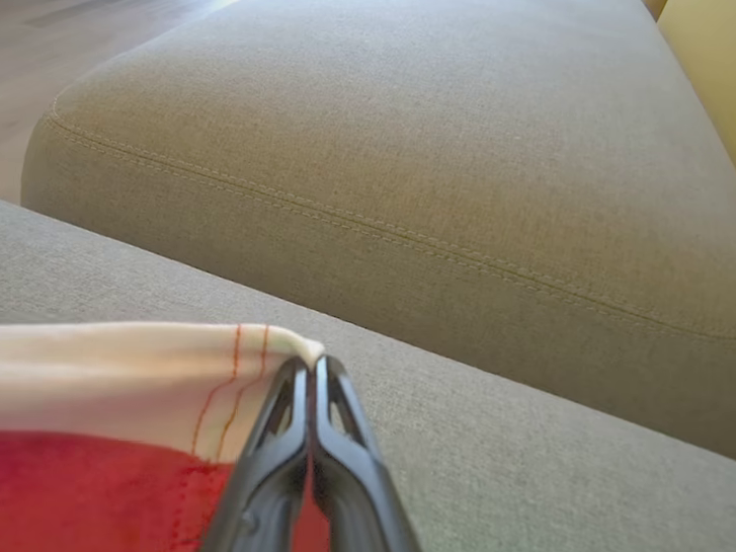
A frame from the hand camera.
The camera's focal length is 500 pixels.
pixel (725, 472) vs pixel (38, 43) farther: pixel (38, 43)
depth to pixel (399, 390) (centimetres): 16.1
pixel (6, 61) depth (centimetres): 122.5
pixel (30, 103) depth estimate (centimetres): 107.4
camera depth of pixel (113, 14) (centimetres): 160.9
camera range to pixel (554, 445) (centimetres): 15.5
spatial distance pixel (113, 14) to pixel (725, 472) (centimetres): 195.0
